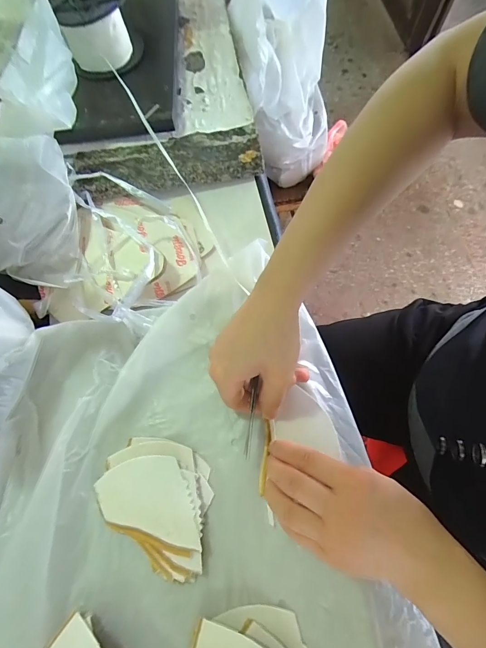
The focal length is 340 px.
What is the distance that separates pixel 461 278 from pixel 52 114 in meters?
1.286

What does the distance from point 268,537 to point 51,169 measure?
408mm

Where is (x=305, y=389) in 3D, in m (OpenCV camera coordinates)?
(0.057, 0.061, 0.309)

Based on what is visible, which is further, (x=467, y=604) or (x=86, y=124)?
(x=86, y=124)

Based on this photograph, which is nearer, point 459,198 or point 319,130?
point 319,130

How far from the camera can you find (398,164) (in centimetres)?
25.7

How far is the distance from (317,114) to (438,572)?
0.721m

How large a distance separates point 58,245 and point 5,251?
0.162 ft

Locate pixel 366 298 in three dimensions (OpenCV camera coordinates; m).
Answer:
(0.423, -0.081, 1.192)

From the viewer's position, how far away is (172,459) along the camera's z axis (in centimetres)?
28.2

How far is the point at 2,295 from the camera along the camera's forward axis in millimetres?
321

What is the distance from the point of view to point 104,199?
42.7 cm

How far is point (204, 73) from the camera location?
0.483 m

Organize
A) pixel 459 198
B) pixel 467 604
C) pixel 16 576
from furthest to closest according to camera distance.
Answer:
1. pixel 459 198
2. pixel 16 576
3. pixel 467 604

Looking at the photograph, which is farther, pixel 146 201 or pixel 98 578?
pixel 146 201

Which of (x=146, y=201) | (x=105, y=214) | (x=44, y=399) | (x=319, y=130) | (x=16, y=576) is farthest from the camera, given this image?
(x=319, y=130)

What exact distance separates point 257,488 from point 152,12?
617 millimetres

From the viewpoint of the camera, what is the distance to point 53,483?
10.75 inches

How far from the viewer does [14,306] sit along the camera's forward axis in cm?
32.8

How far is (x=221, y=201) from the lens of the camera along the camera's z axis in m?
0.434

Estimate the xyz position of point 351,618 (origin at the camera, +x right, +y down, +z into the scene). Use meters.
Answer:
(0.081, 0.220, 0.241)

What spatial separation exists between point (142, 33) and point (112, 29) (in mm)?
79

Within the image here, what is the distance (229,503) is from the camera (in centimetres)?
27.9
